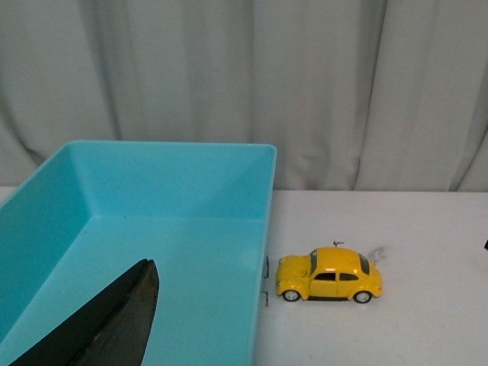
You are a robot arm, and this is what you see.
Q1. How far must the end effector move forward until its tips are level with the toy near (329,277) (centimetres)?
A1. Around 23.0 cm

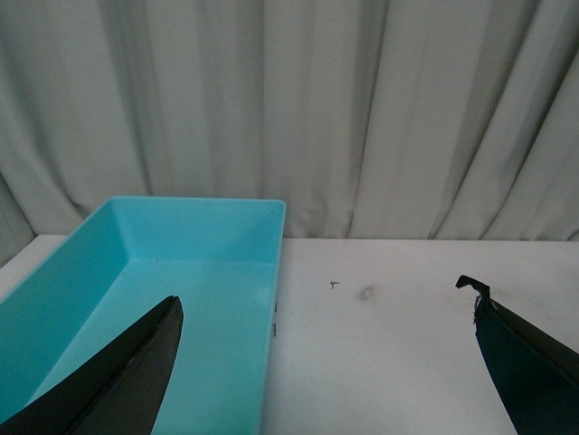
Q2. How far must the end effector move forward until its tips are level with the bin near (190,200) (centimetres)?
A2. Around 35.3 cm

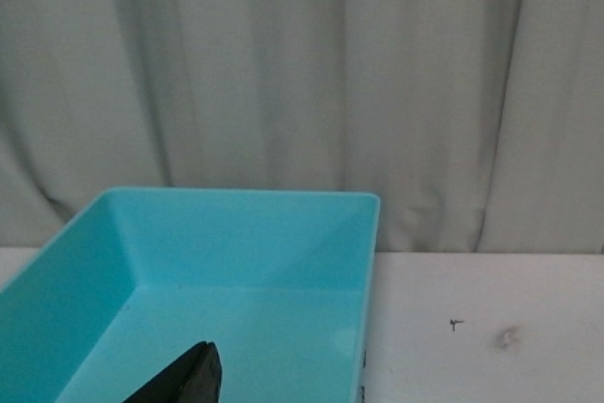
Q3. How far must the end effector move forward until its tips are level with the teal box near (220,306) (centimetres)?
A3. Around 32.8 cm

